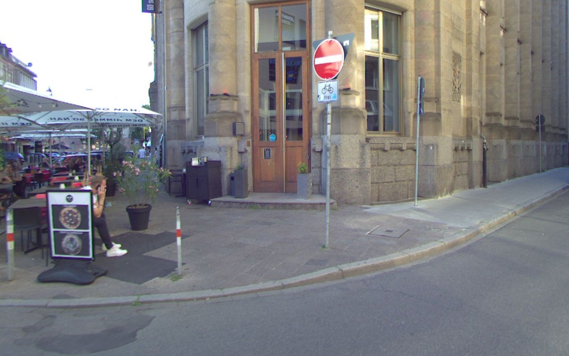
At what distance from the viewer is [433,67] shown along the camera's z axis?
12.3 meters

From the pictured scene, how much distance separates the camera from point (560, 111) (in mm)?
30861

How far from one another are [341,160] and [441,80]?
14.8 feet

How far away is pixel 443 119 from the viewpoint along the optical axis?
12.4m

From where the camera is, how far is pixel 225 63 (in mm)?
11062

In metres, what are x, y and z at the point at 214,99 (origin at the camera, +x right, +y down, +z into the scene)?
(-1.94, -2.08, 11.16)

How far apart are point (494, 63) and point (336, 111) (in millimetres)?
11220

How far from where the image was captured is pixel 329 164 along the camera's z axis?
34.1 feet

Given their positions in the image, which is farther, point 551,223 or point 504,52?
point 504,52

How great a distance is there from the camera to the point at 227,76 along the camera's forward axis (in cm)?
1110

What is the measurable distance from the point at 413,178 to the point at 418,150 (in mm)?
843

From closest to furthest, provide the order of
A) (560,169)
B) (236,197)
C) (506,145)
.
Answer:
(236,197)
(506,145)
(560,169)

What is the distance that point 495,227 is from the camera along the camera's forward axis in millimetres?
8509

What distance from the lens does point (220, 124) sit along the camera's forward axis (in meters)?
11.0

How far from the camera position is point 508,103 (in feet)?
67.7

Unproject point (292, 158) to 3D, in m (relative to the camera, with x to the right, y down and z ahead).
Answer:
(0.21, -0.52, 11.26)

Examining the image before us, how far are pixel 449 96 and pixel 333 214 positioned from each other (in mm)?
6452

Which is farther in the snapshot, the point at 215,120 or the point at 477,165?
the point at 477,165

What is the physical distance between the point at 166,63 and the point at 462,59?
10112mm

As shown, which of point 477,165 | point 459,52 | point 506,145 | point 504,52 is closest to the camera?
point 459,52

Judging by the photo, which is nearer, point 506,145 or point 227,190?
point 227,190

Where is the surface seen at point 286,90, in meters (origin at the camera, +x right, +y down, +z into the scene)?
(0.03, -2.31, 11.22)

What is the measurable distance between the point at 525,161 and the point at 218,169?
1682cm
